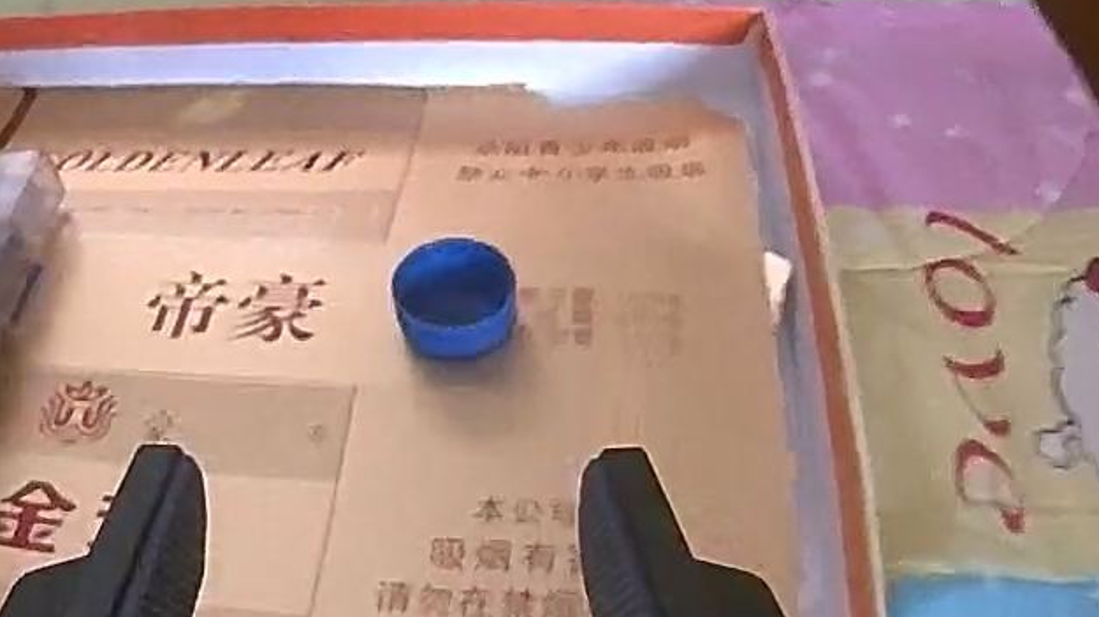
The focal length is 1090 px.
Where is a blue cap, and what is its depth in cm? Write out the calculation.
Location: (454, 294)
Endpoints: (393, 298), (516, 298)
Apparent span = 516 − 393 = 123 px
Physical span ≈ 3.1 cm
Distance from the camera = focal length × physical span ÷ apparent span = 1090 × 3.1 ÷ 123 = 27.5 cm
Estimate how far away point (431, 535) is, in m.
0.231
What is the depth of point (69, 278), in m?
0.301
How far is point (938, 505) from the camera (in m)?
0.222
